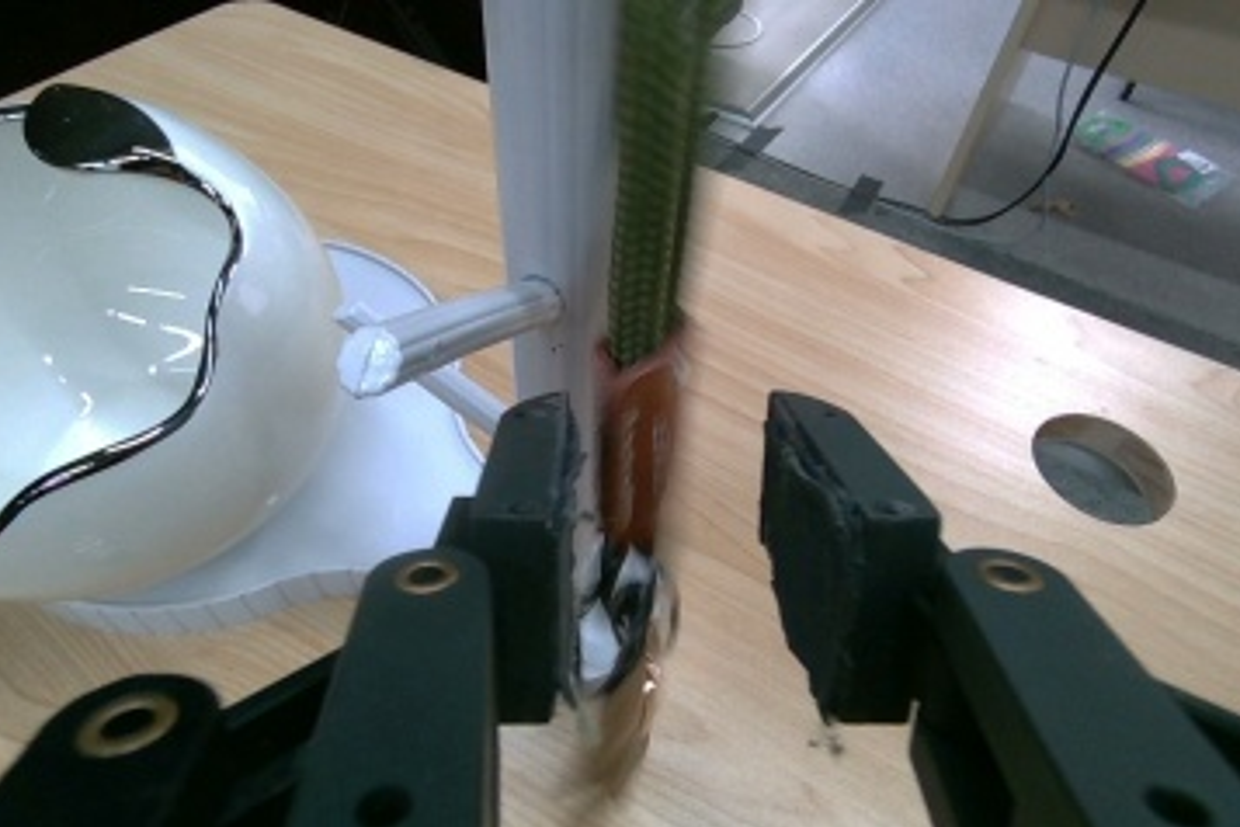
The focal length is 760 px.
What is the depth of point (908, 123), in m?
1.58
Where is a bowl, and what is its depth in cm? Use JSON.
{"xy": [105, 290], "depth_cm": 23.2}
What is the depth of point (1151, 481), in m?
0.28
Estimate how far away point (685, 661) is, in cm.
22.1
